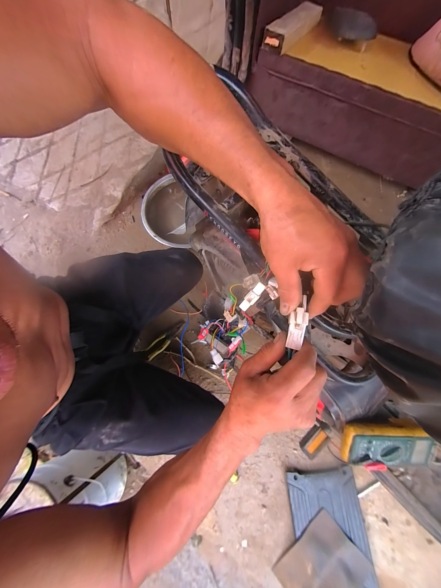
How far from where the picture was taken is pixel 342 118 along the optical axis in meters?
0.792

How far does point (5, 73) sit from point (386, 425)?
74.1 cm

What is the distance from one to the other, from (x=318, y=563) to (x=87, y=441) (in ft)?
2.625

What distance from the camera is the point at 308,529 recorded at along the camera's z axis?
637 mm

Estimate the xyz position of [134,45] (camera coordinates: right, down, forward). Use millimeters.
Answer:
(-74, -214, 167)

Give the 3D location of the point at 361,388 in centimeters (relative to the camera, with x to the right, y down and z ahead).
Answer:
(29.1, 19.4, 40.0)

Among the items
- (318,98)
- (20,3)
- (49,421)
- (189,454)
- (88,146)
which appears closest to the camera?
(20,3)

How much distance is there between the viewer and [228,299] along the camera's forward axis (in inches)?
15.51

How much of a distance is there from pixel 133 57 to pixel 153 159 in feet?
3.134

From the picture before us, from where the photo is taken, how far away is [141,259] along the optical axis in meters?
0.553

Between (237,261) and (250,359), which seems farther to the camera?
(237,261)

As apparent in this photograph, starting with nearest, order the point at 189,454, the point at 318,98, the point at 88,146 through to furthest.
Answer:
the point at 189,454
the point at 318,98
the point at 88,146

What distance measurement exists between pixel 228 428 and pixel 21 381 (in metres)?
0.244

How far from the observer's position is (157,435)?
453 mm

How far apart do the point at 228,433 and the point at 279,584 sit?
83.8cm

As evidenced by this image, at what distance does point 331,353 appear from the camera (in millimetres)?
342

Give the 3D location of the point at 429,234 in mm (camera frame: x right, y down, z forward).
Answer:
(109, -31, 101)

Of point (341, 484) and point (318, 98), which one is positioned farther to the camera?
point (318, 98)

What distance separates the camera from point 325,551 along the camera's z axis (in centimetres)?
60.3

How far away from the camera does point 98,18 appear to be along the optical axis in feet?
0.540

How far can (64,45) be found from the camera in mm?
160

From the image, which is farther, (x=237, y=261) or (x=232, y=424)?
(x=237, y=261)

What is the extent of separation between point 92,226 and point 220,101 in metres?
1.005
